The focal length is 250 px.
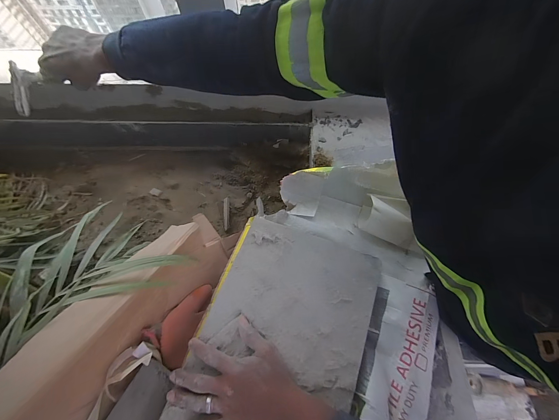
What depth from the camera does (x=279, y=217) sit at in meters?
0.51

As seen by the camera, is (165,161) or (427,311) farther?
(165,161)

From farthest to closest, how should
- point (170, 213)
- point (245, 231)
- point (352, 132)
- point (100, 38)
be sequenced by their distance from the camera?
point (170, 213), point (352, 132), point (245, 231), point (100, 38)

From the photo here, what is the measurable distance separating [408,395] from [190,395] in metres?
0.30

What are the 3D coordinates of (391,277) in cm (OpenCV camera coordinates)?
(19.4, 11.6, 44.0)

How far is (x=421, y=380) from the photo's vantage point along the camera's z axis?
35.6 cm

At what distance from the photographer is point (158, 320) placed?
0.48 metres

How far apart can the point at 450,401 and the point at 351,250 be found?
0.840 ft

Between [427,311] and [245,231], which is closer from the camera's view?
[427,311]

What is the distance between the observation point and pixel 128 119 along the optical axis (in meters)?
0.62

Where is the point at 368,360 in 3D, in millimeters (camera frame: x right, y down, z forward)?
(135, 226, 382)

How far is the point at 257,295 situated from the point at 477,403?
123.6 centimetres

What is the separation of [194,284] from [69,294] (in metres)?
0.21

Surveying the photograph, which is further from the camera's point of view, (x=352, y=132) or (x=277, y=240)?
(x=352, y=132)

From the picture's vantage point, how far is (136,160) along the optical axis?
693mm

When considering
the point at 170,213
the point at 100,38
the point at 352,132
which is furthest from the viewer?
the point at 170,213

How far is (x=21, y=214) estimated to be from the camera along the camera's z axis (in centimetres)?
58.5

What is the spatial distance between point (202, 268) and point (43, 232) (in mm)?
388

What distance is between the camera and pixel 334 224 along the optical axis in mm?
486

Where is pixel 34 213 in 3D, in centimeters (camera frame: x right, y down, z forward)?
(-57.5, 0.9, 59.7)

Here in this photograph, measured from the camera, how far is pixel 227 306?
1.365 ft

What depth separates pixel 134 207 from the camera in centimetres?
64.8

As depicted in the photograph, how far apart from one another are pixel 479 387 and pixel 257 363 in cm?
120.8
